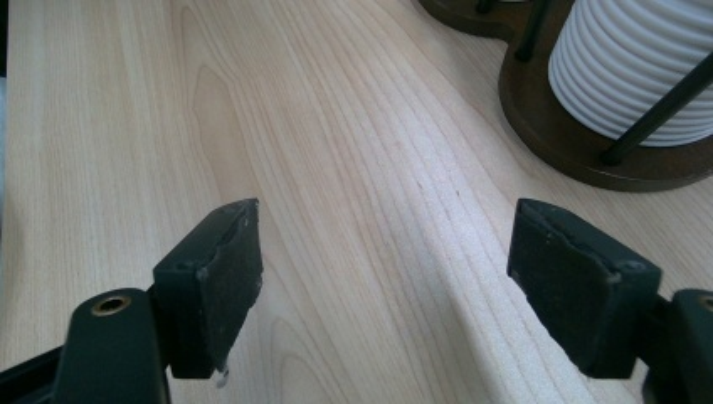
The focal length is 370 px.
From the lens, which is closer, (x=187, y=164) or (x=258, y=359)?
(x=258, y=359)

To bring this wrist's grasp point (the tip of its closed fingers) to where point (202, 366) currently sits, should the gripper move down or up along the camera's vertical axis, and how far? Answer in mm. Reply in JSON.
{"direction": "down", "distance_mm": 25}

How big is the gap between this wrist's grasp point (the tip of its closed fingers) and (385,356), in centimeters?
6.2

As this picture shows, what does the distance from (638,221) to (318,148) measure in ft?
0.48

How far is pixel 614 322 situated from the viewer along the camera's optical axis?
0.07 metres

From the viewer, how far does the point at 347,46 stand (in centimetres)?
21.1

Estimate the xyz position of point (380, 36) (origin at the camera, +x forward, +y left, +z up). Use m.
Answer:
(0.211, -0.015, 0.096)

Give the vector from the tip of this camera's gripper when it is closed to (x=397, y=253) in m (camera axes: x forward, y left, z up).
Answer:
(0.046, -0.009, -0.016)

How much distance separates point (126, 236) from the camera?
0.18 metres

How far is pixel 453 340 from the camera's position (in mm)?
142

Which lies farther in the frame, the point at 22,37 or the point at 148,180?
the point at 22,37

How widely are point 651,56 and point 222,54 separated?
210mm

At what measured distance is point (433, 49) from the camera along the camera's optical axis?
0.663ft

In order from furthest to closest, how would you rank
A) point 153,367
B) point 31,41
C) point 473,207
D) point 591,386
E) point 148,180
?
point 31,41
point 148,180
point 473,207
point 591,386
point 153,367

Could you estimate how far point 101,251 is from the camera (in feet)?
0.59

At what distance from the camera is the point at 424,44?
0.20 meters

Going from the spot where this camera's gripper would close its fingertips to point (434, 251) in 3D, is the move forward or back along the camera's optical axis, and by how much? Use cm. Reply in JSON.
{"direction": "forward", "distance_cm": 4.5}

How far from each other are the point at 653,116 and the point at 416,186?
0.09 meters

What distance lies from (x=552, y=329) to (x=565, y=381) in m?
0.07

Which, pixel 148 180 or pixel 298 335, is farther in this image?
pixel 148 180

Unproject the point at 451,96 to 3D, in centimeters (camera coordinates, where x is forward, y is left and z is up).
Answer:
(18.8, -4.9, 5.4)

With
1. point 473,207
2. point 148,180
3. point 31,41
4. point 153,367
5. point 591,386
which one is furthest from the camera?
point 31,41

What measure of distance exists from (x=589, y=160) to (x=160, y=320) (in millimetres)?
165

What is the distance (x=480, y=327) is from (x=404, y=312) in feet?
0.10

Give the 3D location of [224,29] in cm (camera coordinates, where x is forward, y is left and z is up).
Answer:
(23.2, 8.4, 11.0)

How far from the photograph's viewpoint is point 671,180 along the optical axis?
14.6 cm

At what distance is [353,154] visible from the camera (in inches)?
7.16
